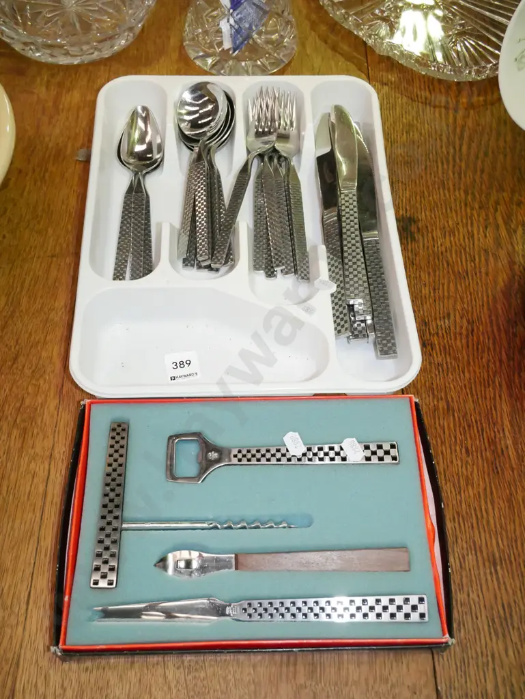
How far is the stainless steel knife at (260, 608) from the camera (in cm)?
45.1
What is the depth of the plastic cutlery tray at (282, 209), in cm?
60.8
